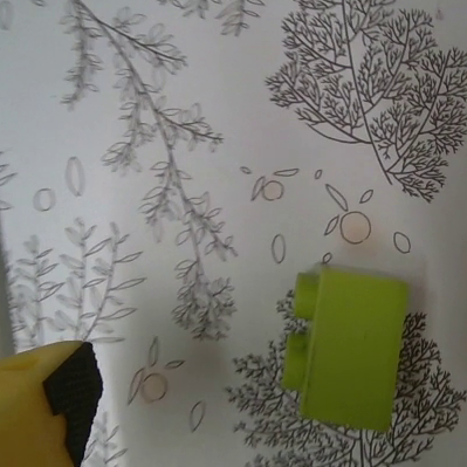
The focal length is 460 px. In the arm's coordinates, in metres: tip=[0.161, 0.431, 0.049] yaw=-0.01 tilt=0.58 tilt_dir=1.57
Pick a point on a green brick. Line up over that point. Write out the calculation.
Green brick: pixel (348, 348)
Going straight down, the gripper lands at: (288, 349)
Error right in the image ≈ 0.013 m
Error up in the image ≈ 0.001 m
Image right, in the arm's axes = (cos(yaw), sin(yaw)) = (cos(-0.01), sin(-0.01)) = (1.000, -0.010)
Image up, in the arm's axes = (-sin(yaw), cos(yaw)) = (0.010, 1.000)
Move = error right × image right + error up × image up = 0.013 × (1.000, -0.010) + 0.001 × (0.010, 1.000) = (0.013, 0.001) m
Goal = tip + move = (0.161, 0.431) + (0.013, 0.001) = (0.174, 0.432) m
Length of the move = √(0.013² + 0.001²) = 0.013 m
Already lined up (within 0.02 m)? 0.013 < 0.02, so yes
